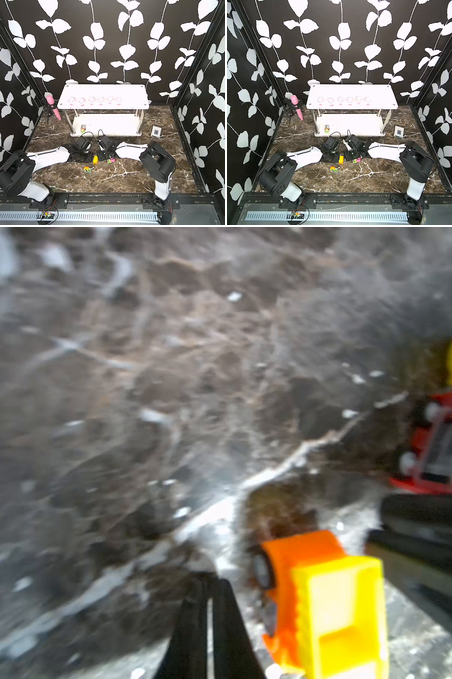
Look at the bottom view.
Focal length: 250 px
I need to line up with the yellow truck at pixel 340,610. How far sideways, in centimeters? It comes to 4cm to the right.
